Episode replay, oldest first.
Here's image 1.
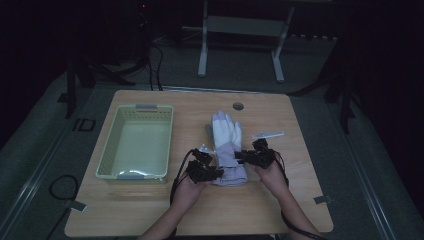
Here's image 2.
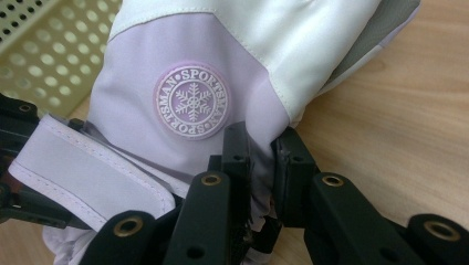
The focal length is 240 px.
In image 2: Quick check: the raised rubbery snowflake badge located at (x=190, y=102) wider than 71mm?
No.
